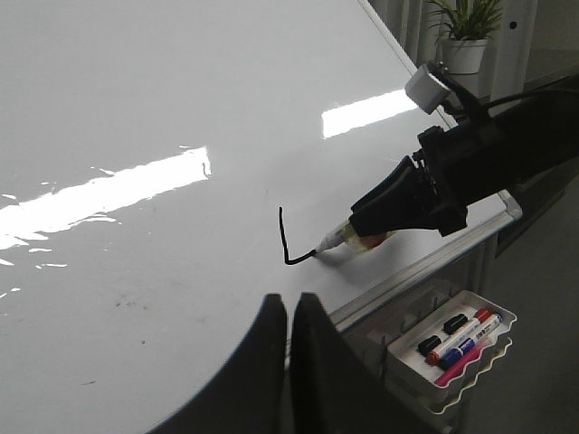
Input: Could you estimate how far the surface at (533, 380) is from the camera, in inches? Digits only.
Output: 54.8
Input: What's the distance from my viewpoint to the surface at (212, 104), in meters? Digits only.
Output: 0.461
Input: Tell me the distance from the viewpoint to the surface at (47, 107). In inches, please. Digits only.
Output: 14.8
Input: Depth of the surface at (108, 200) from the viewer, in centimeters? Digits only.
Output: 36.4
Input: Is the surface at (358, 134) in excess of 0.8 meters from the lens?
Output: no
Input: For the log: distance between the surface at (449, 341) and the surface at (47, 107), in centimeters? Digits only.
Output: 54.6
